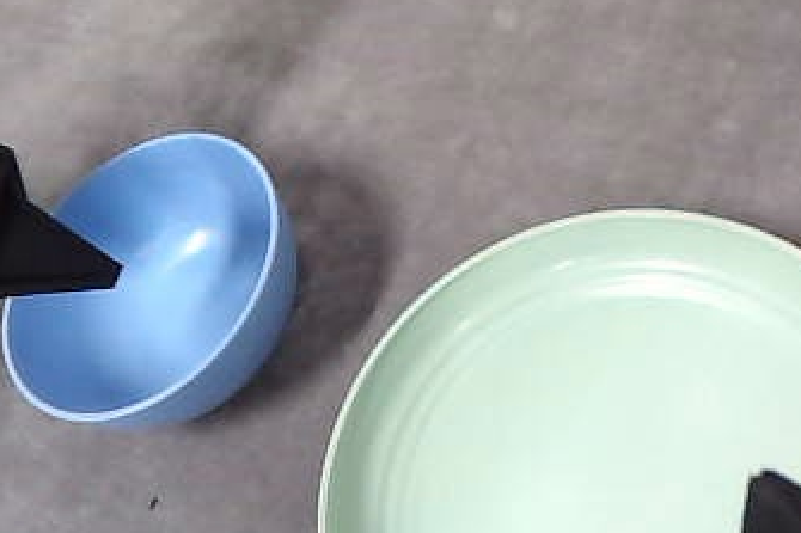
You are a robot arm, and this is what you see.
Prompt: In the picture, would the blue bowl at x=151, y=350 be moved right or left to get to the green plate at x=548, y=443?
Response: right

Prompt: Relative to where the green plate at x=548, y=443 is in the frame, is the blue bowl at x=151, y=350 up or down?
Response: up

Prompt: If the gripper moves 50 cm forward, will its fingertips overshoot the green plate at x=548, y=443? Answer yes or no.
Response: yes

